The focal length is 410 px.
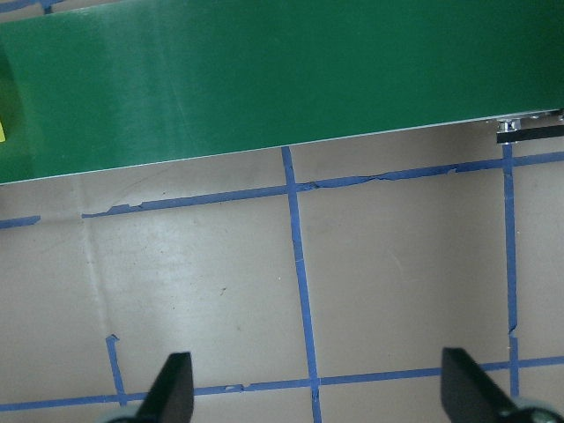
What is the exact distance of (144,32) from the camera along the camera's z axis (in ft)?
1.241

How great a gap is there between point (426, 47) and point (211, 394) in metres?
0.461

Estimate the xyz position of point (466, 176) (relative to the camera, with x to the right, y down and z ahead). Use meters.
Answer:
(0.201, -0.038, 0.452)

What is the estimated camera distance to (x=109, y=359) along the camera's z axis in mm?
511

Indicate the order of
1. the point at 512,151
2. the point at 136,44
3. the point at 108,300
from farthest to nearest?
the point at 108,300 > the point at 512,151 > the point at 136,44

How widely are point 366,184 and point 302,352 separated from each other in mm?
217

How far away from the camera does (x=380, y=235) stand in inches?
18.41

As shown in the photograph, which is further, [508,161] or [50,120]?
[508,161]

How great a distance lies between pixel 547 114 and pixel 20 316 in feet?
2.074

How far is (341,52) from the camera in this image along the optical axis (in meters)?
0.373

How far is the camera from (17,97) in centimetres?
39.1

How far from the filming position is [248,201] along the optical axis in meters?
0.469

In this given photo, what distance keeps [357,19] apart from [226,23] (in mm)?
120

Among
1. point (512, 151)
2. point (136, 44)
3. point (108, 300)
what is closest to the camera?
point (136, 44)

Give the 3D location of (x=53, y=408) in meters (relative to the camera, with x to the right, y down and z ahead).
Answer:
(-0.302, 0.257, 0.527)

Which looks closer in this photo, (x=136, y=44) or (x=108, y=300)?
(x=136, y=44)

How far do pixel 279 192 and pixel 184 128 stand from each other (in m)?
0.131

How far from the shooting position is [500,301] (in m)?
0.473

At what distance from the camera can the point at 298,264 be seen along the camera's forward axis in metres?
0.478

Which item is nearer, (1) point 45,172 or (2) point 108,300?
(1) point 45,172

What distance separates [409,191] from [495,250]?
0.121 metres

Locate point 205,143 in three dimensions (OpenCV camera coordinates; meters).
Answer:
(-0.076, -0.065, 0.389)

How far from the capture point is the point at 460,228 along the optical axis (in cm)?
46.2
